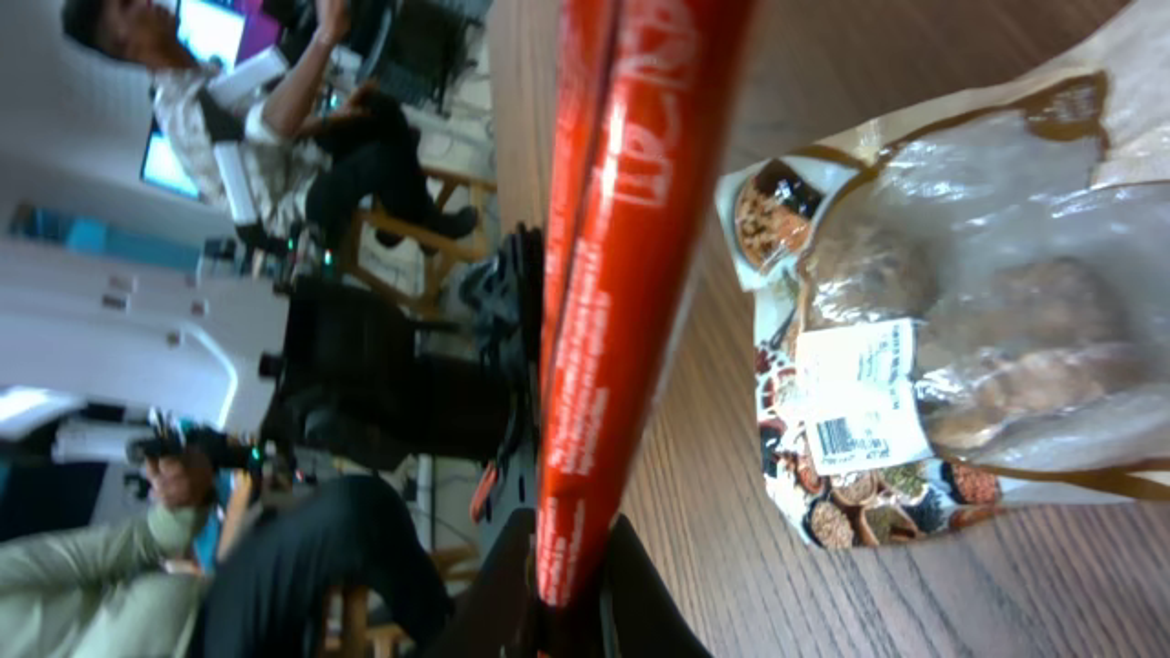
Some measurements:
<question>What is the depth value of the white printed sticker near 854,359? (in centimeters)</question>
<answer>Roughly 19.3 cm</answer>
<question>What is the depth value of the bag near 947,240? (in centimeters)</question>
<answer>Roughly 18.8 cm</answer>
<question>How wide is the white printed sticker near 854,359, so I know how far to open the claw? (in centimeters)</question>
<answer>Roughly 3.6 cm</answer>
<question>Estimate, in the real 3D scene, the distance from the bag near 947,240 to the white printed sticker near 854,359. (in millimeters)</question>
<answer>Roughly 48 mm</answer>
